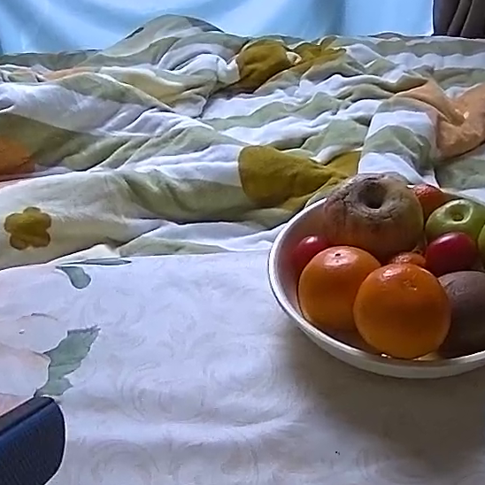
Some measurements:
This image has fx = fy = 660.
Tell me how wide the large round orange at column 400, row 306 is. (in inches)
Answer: About 2.3 inches.
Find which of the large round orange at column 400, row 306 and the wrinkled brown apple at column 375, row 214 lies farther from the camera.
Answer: The wrinkled brown apple.
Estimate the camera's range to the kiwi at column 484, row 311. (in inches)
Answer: About 15.8 inches.
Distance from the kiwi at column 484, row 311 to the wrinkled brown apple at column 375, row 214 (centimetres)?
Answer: About 10.3 centimetres.
